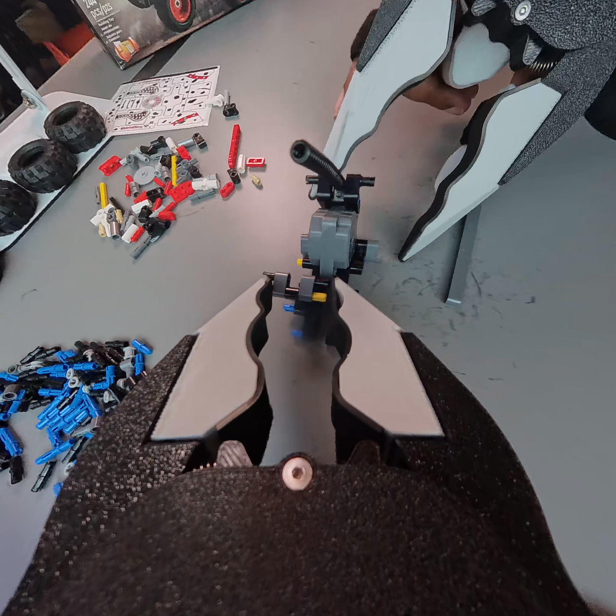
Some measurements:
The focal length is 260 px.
the point at <100, 26> camera depth: 303 mm
distance between the point at <508, 389> and the point at <100, 26>: 541 mm
the point at <389, 117> camera distance: 239 mm
distance from the point at <25, 32> to the point at <302, 533>: 2684 mm
distance from camera to the point at <508, 389>: 146 mm
the point at <25, 32> distance from viewpoint: 1471 mm
